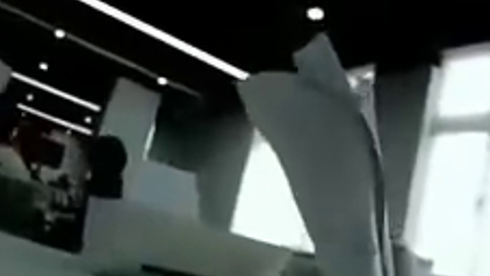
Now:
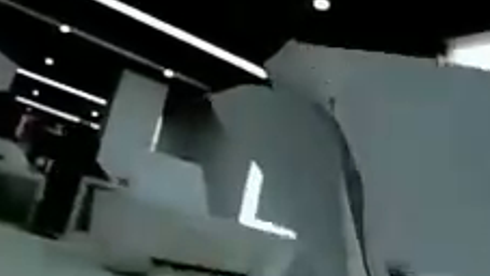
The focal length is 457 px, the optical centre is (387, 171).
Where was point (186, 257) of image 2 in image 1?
[179, 265]
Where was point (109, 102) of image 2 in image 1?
[102, 109]
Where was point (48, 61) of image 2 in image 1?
[43, 66]
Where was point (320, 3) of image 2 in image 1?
[314, 12]
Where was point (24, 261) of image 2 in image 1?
[19, 267]
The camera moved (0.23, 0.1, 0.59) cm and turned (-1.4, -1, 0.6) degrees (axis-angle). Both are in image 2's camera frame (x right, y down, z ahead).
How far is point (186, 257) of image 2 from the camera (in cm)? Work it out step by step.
Match in image 1: (179, 265)
Lens distortion: too large to triangulate
Depth ≈ 84.0 cm
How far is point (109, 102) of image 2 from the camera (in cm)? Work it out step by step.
Match in image 1: (102, 109)
Lens distortion: too large to triangulate
Depth ≈ 507.6 cm
